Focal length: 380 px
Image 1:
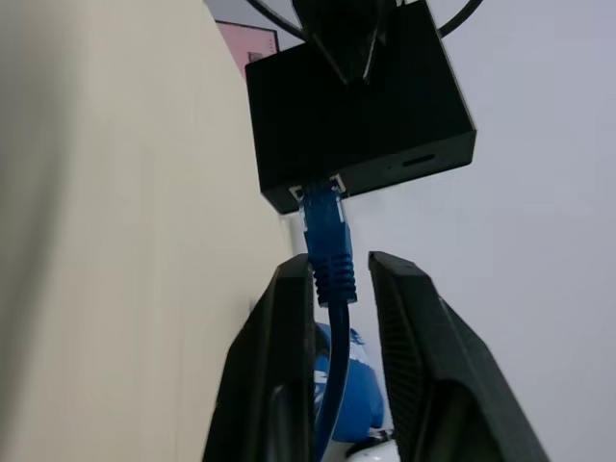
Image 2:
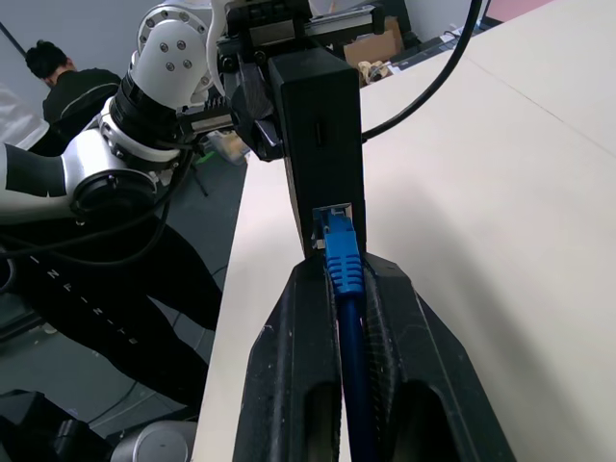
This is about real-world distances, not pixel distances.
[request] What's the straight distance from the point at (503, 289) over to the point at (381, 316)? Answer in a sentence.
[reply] distance from the point at (503, 289) to the point at (381, 316) is roughly 23.7 cm
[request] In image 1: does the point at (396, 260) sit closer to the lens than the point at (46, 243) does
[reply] Yes
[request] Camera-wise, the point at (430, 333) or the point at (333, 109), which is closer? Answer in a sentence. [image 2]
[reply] Between the point at (430, 333) and the point at (333, 109), the lens is nearest to the point at (430, 333).
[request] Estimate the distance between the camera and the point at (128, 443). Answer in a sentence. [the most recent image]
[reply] The image puts the point at (128, 443) at a depth of 42.6 cm.
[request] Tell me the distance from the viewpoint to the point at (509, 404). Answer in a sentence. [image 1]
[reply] The range from the camera to the point at (509, 404) is 6.0 cm.
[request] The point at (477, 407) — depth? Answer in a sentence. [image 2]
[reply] From the lens, the point at (477, 407) is about 5.6 cm away.
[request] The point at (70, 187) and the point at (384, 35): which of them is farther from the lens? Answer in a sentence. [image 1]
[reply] Depth comparison of the point at (70, 187) and the point at (384, 35): the farther is the point at (70, 187).
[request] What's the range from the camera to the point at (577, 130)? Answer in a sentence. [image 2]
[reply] The camera depth at the point at (577, 130) is 35.9 cm.
